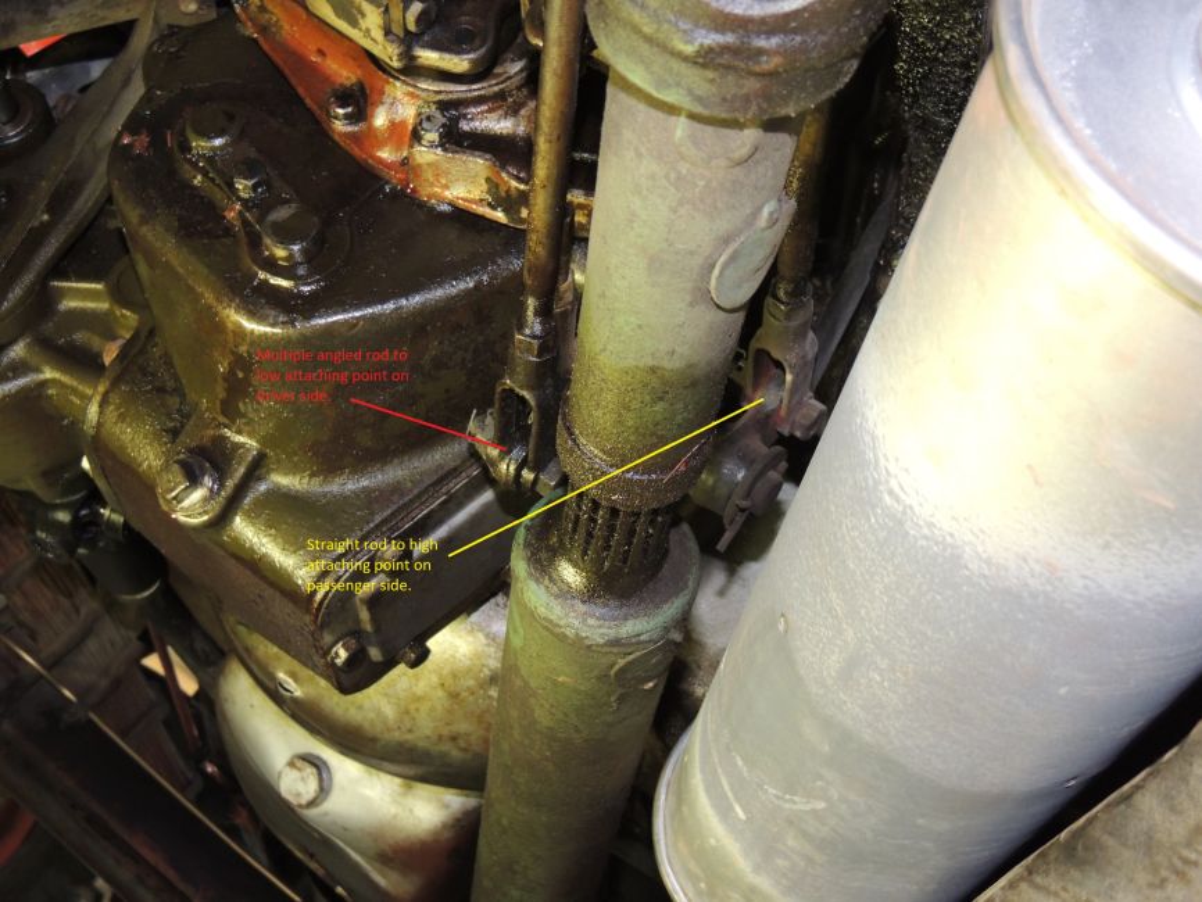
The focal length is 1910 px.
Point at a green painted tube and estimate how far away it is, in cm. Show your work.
Pixel: (572, 716)
Opposite edges: (525, 899), (678, 528)
Span in the image = √((678 - 525)² + (899 - 528)²) = 401 px
True span ≈ 17.3 cm
Distance = focal length · true span / span in the image = 1910 · 17.3 / 401 = 82.4 cm
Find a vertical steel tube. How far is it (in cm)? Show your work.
Pixel: (668, 281)
Opposite edges: (614, 501), (705, 122)
Span in the image = √((705 - 614)² + (501 - 122)²) = 390 px
True span ≈ 13.0 cm
Distance = focal length · true span / span in the image = 1910 · 13.0 / 390 = 63.7 cm
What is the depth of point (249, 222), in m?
0.80
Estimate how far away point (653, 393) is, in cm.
68.1
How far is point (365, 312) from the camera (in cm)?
78.9
